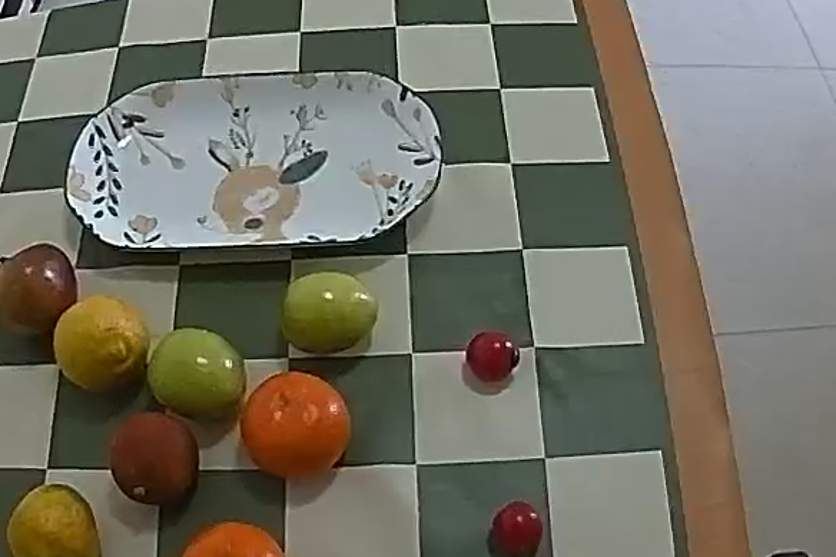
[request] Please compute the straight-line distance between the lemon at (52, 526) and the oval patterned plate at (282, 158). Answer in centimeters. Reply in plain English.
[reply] In the real scene, the lemon at (52, 526) and the oval patterned plate at (282, 158) are separated by 31.1 centimeters, point to point.
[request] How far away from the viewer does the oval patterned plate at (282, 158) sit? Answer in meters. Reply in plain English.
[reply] In this image, the depth of the oval patterned plate at (282, 158) is roughly 0.639 meters.
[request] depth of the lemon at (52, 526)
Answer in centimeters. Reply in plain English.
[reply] The lemon at (52, 526) sits 47.0 centimeters from the camera.
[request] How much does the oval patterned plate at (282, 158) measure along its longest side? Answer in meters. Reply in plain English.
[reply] The longest measurement of the oval patterned plate at (282, 158) is around 0.274 meters.
